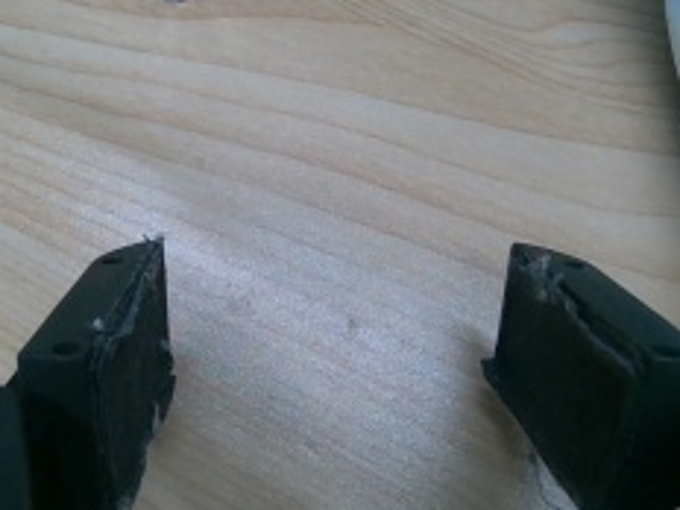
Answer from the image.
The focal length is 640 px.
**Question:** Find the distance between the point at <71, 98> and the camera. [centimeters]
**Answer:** 13.3

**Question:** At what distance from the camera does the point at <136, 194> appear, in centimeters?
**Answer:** 12.2

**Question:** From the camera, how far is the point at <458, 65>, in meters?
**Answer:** 0.147

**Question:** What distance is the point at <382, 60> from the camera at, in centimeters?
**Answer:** 14.6

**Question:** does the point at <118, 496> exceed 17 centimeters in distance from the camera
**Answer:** no

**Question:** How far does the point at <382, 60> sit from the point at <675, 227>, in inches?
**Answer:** 2.7

